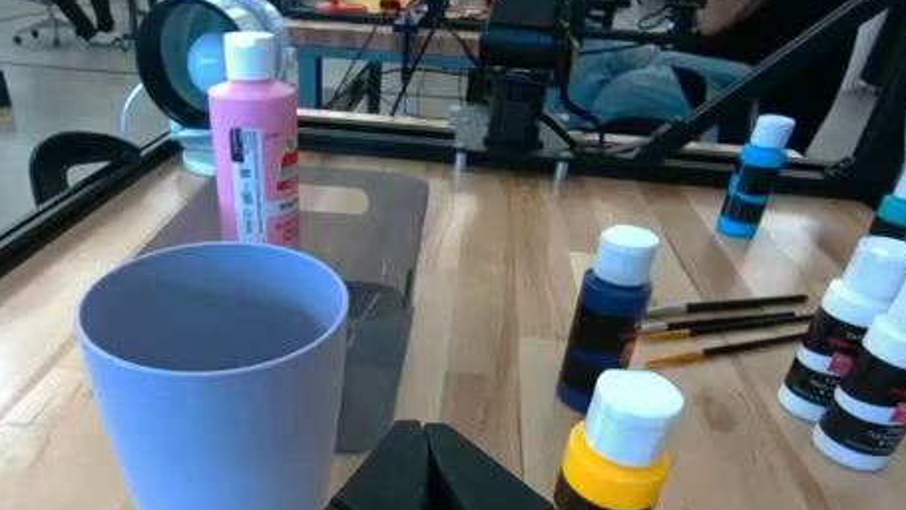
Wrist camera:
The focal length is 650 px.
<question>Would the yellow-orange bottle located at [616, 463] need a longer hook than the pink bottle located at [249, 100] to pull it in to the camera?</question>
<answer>no</answer>
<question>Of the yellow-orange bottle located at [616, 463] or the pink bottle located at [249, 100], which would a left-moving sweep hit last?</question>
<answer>the pink bottle</answer>
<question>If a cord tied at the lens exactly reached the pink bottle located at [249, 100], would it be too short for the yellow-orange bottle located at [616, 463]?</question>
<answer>no</answer>
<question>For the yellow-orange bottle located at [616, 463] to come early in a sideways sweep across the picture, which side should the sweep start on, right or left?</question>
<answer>right</answer>
